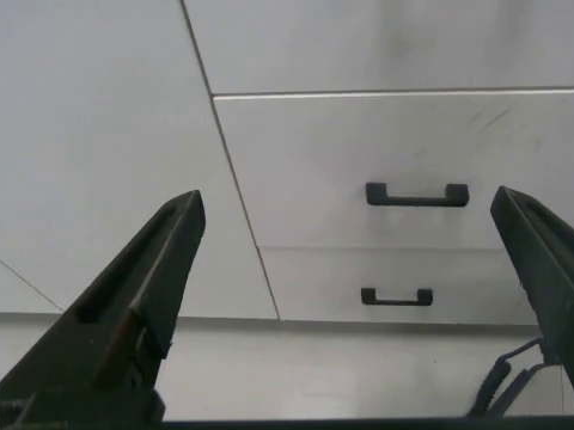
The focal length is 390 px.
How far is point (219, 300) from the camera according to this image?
66.9 cm

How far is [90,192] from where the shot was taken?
0.480m

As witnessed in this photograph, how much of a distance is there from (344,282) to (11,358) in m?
0.732

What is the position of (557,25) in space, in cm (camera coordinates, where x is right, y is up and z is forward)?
(20.0, 14.1, 27.2)

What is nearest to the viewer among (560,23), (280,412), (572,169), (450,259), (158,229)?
(158,229)

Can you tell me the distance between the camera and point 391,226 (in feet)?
1.537

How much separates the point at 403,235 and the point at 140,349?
17.06 inches

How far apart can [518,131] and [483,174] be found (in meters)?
0.059

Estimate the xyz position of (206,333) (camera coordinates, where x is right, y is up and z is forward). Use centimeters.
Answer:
(-16.3, -24.3, 80.8)

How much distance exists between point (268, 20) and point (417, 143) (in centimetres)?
17.5

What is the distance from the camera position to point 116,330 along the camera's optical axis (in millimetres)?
79

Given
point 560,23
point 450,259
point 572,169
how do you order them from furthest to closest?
point 450,259, point 572,169, point 560,23

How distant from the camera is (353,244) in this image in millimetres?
504

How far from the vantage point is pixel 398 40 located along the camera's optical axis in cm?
29.4

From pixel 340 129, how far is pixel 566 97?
7.72 inches

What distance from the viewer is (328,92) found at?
0.340 m

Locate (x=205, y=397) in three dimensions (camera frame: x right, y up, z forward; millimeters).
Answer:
(-153, -342, 739)

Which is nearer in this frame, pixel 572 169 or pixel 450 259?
pixel 572 169

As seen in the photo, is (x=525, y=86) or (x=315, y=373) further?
(x=315, y=373)

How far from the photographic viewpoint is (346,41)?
0.985 feet

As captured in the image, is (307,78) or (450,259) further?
(450,259)

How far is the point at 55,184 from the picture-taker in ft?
1.558

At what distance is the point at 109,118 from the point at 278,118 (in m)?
0.162
